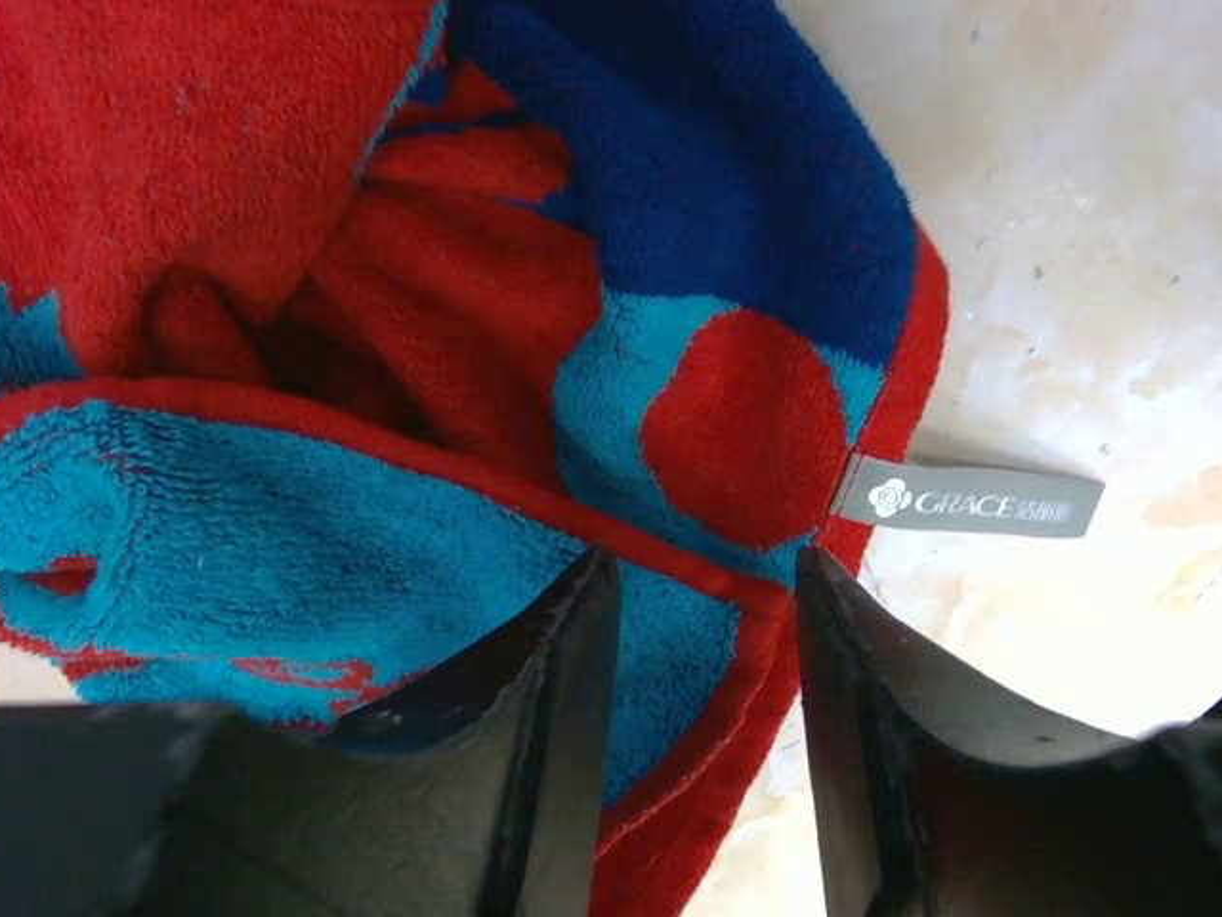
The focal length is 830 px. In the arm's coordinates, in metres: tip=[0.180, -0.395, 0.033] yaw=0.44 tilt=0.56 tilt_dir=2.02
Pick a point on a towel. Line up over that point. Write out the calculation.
Towel: pixel (403, 295)
Spot straight below the gripper: (706, 550)
Offset right in the picture ≈ -0.049 m
Offset up in the picture ≈ 0.048 m
Picture right, in the arm's axes = (cos(yaw), sin(yaw)) = (cos(0.44), sin(0.44)) = (0.905, 0.426)
Picture up, in the arm's axes = (-sin(yaw), cos(yaw)) = (-0.426, 0.905)
Move = offset right * picture right + offset up * picture up = -0.049 * (0.905, 0.426) + 0.048 * (-0.426, 0.905) = (-0.065, 0.023) m
New position = tip + move = (0.180, -0.395) + (-0.065, 0.023) = (0.115, -0.372) m
Distance to move = sqrt((-0.065)^2 + 0.023^2) = 0.069 m
Lined up before the move (within 0.02 m)? 0.069 >= 0.02, so no
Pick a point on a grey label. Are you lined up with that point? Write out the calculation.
Grey label: pixel (965, 497)
Spot straight below the gripper: (706, 550)
Offset right in the picture ≈ 0.053 m
Offset up in the picture ≈ 0.005 m
Picture right, in the arm's axes = (cos(yaw), sin(yaw)) = (cos(0.44), sin(0.44)) = (0.905, 0.426)
Picture up, in the arm's axes = (-sin(yaw), cos(yaw)) = (-0.426, 0.905)
Move = offset right * picture right + offset up * picture up = 0.053 * (0.905, 0.426) + 0.005 * (-0.426, 0.905) = (0.046, 0.027) m
New position = tip + move = (0.180, -0.395) + (0.046, 0.027) = (0.226, -0.368) m
Distance to move = sqrt(0.046^2 + 0.027^2) = 0.053 m
Lined up (within 0.02 m)? 0.053 >= 0.02, so no
